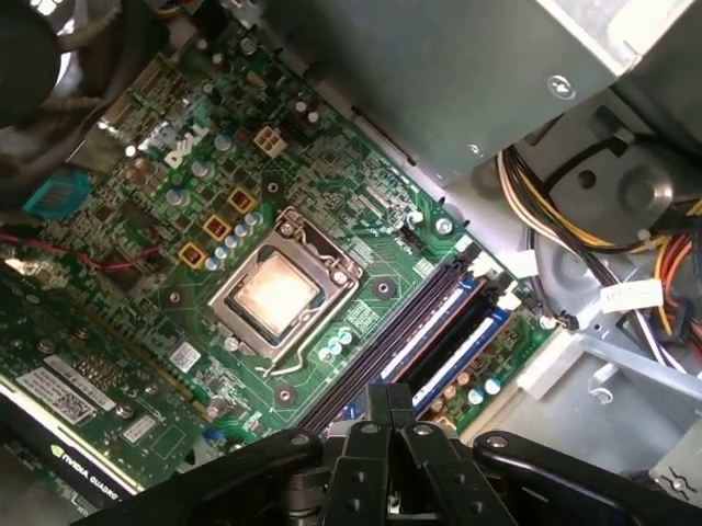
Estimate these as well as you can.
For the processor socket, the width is 6.7 centimetres.
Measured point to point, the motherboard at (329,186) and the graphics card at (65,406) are 14.4 centimetres apart.
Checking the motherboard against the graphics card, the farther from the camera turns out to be the motherboard.
